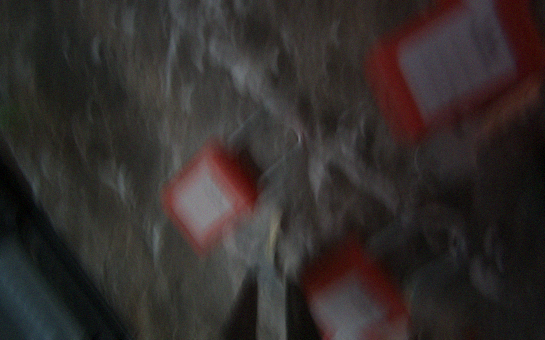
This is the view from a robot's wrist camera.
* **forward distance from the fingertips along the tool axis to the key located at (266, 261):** 26 mm
